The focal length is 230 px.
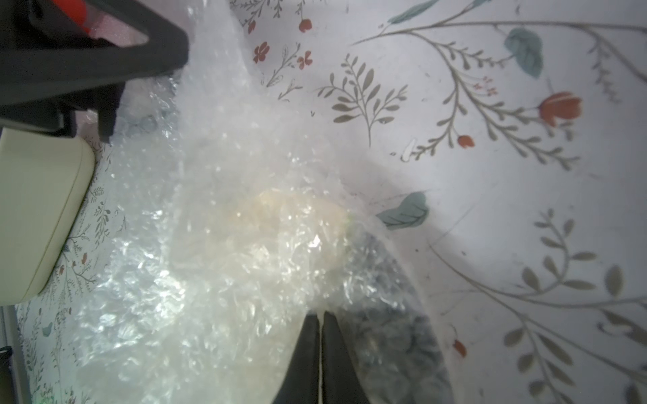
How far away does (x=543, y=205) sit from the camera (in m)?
0.08

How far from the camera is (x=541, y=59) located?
8.9 centimetres

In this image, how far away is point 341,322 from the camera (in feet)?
0.34

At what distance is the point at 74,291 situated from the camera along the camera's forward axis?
0.783ft

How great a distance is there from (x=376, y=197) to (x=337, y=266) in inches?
1.41

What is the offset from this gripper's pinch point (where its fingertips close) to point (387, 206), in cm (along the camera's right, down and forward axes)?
(3.0, -4.7, 1.0)

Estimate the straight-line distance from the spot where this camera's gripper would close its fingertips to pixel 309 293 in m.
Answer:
0.02

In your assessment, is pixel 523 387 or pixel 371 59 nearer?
pixel 523 387

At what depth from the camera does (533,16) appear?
0.09 m

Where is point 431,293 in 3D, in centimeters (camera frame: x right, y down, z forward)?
(4.4, 3.6, 9.0)

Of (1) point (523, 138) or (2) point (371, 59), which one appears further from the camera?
(2) point (371, 59)

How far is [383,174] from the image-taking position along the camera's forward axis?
10.9 centimetres

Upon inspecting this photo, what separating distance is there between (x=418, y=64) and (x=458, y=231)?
0.08m

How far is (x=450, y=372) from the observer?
0.273 ft

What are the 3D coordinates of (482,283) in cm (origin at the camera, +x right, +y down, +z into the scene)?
(6.0, 2.9, 8.4)

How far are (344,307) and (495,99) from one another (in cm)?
10.5

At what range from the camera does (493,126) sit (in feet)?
0.30

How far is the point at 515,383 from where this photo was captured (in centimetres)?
7.5

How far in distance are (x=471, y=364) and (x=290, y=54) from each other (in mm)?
182

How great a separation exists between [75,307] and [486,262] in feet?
1.16

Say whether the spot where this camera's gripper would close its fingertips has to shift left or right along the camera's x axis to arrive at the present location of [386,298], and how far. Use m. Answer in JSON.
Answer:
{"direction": "right", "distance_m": 0.028}

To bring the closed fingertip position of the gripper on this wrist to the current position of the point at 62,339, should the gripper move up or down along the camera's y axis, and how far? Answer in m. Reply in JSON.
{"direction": "down", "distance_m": 0.084}

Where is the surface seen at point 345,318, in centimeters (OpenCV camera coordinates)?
(1.1, 5.1, 10.2)

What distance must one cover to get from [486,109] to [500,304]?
71 millimetres
